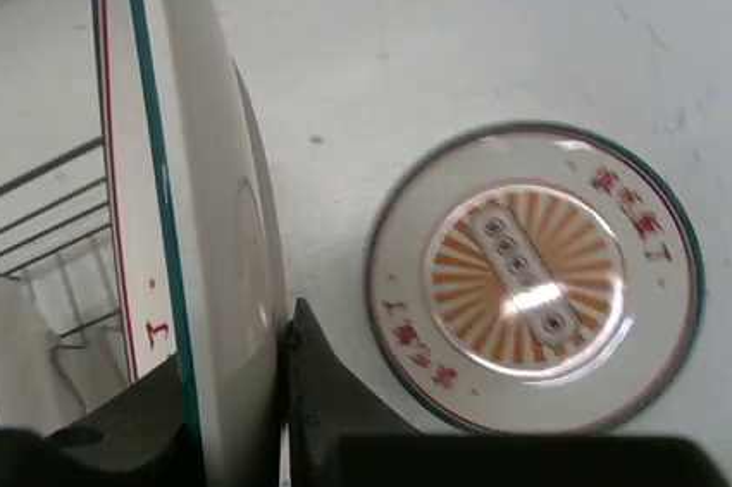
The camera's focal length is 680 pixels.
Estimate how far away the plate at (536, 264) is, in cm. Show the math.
Physical span ~ 20.5 cm
Edge pixels: (367, 277), (701, 277)
Apparent span = 701 - 367 = 334 px
Depth = focal length * physical span / apparent span = 680 * 20.5 / 334 = 41.7 cm
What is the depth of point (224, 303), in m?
0.095
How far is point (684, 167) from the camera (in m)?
0.418
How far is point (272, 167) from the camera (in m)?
0.486
